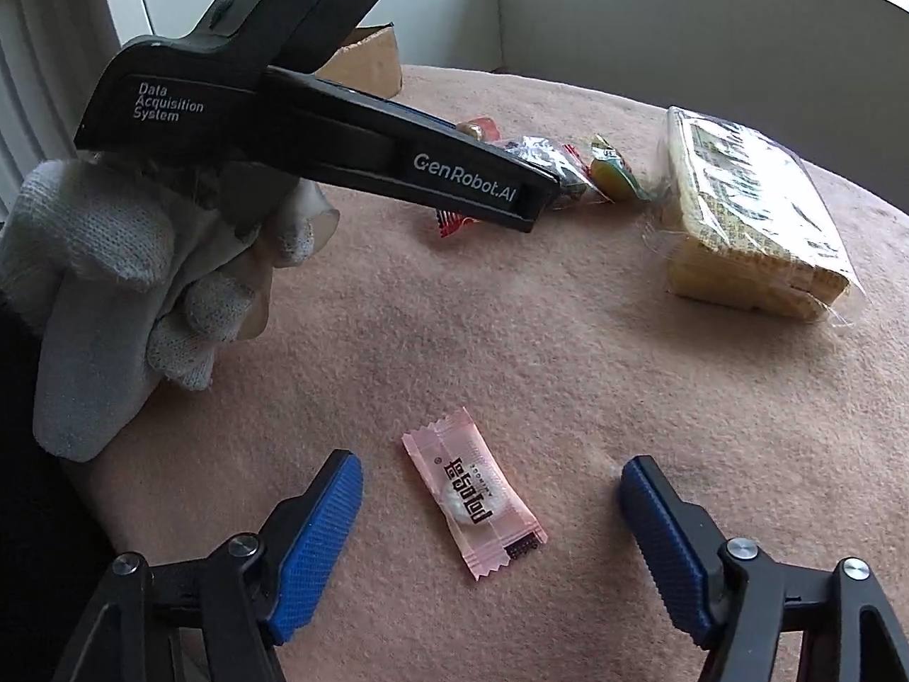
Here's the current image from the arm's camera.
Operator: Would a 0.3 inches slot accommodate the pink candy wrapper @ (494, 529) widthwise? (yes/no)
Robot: No.
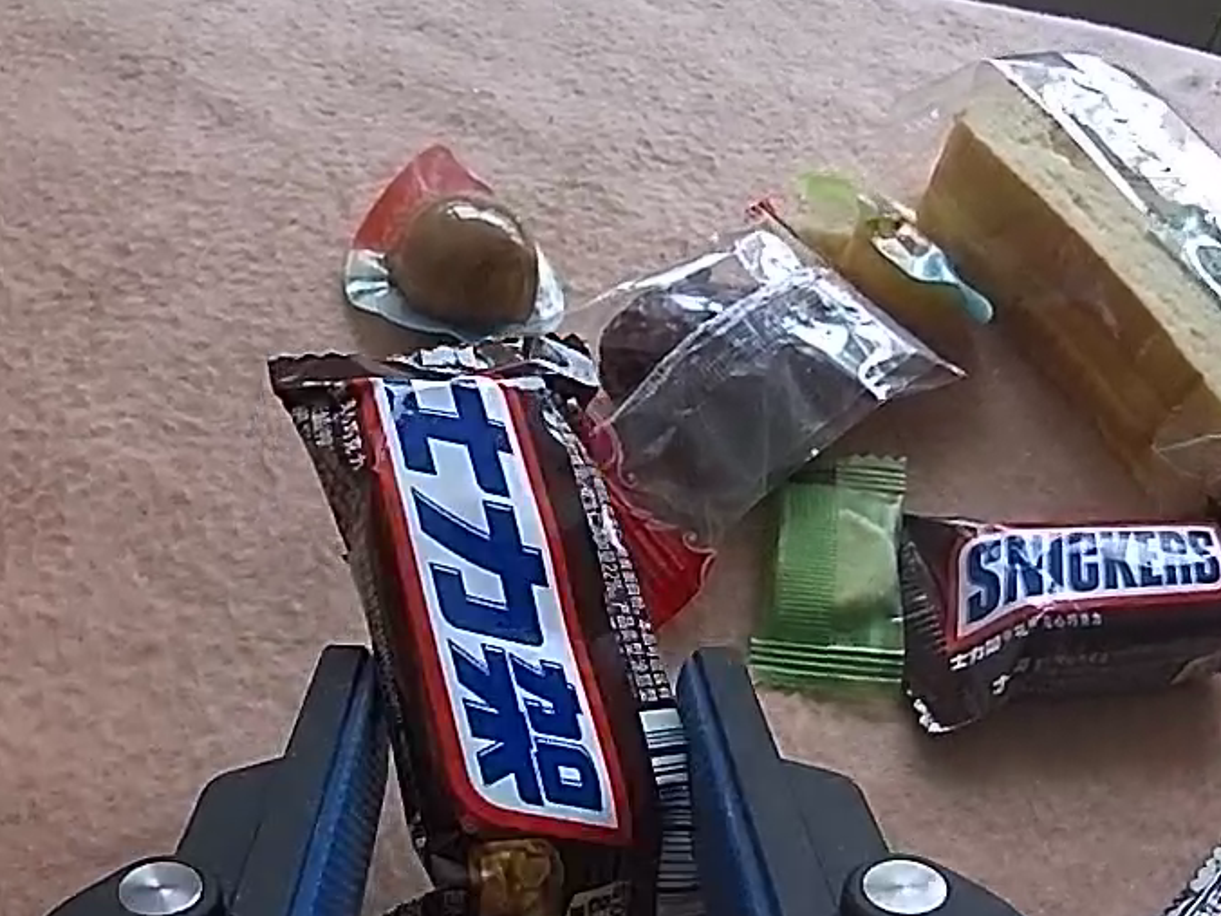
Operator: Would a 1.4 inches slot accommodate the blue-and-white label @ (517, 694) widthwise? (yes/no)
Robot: Yes.
